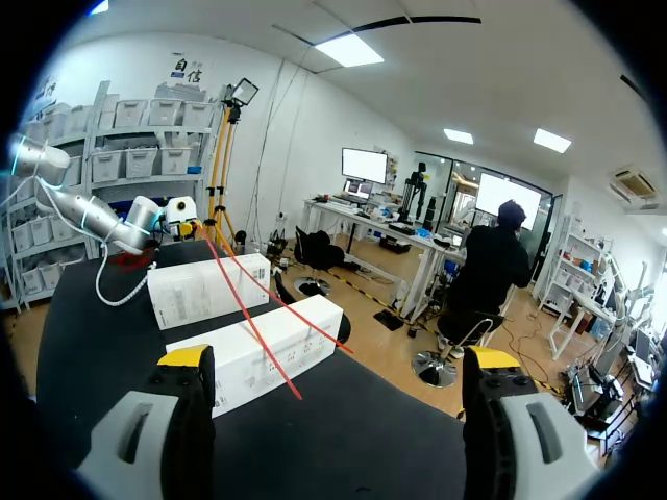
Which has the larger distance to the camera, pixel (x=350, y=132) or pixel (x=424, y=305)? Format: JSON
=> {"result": "pixel (x=350, y=132)"}
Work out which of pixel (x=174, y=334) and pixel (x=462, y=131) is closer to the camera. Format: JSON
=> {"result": "pixel (x=174, y=334)"}
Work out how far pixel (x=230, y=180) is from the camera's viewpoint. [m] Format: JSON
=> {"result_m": 2.23}
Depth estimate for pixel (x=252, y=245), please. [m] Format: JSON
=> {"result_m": 2.18}
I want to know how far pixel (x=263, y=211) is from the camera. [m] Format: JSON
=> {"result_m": 2.77}
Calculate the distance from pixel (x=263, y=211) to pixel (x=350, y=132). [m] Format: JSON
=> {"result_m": 2.13}
